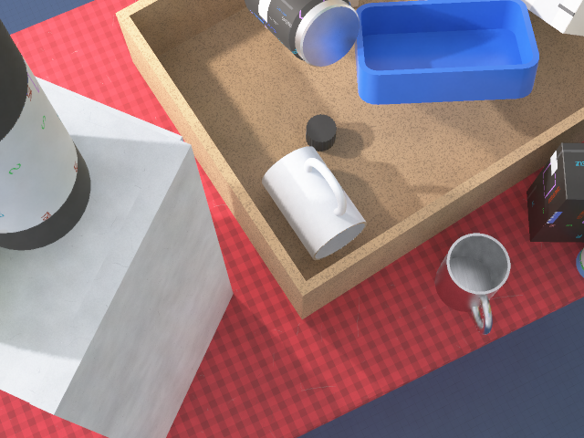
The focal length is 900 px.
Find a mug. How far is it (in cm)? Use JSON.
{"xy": [313, 203], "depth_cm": 101.9}
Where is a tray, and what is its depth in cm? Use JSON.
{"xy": [444, 46], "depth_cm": 106.2}
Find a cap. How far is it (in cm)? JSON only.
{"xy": [320, 132], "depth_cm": 109.4}
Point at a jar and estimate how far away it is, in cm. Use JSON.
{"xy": [310, 26], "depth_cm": 96.7}
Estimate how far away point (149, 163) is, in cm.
63.3
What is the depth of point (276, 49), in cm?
116.3
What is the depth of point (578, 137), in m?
1.083
